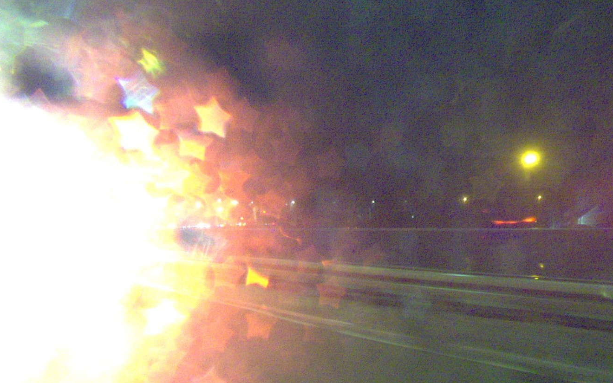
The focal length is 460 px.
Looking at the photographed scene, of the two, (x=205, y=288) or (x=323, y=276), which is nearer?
(x=323, y=276)

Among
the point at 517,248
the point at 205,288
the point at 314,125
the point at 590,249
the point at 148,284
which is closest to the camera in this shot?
the point at 314,125

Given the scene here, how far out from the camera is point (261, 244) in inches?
550

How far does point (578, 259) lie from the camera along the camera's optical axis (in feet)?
23.8

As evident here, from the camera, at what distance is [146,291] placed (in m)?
8.69

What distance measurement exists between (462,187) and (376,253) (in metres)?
11.1

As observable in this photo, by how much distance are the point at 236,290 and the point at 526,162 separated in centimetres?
2738

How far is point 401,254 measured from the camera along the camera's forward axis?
10.0 meters

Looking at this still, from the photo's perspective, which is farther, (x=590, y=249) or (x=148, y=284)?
(x=148, y=284)

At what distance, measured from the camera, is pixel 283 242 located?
13.3m

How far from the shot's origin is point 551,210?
3904cm

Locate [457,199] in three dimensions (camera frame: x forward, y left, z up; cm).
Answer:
(2041, -682, -34)

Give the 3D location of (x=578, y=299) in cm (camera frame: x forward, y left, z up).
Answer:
(455, -285, -109)

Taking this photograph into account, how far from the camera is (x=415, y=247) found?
9575 millimetres

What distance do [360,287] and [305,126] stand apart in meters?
4.64

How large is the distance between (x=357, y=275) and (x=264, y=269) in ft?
7.64

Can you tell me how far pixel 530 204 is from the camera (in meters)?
30.5

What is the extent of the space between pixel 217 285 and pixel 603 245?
760 centimetres

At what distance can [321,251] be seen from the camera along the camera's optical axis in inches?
473

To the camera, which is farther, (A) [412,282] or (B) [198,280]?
(B) [198,280]

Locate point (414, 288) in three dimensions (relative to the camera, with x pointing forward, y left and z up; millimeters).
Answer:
(6095, -1453, -1266)

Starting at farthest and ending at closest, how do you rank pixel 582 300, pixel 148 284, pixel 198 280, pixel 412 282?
pixel 198 280 → pixel 148 284 → pixel 412 282 → pixel 582 300

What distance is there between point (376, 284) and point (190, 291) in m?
4.95
